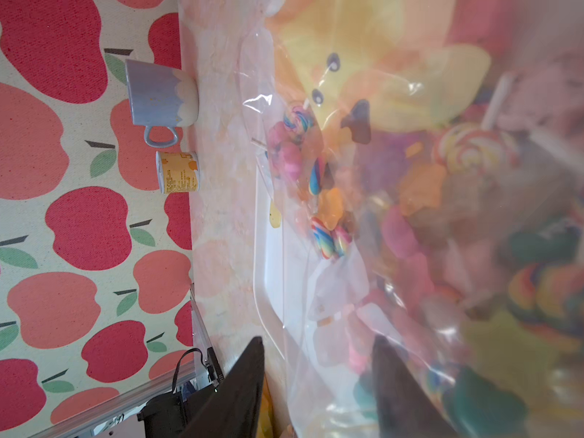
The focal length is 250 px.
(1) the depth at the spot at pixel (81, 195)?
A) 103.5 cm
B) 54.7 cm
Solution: B) 54.7 cm
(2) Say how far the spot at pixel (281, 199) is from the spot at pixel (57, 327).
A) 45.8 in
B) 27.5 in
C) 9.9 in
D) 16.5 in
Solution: B) 27.5 in
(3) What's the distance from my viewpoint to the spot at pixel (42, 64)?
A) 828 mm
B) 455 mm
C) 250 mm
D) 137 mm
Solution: B) 455 mm
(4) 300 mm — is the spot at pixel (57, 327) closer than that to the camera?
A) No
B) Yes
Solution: A) No
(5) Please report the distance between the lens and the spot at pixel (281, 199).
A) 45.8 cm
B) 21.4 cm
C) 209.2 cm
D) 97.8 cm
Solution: B) 21.4 cm
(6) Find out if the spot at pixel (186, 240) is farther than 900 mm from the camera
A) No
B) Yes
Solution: A) No
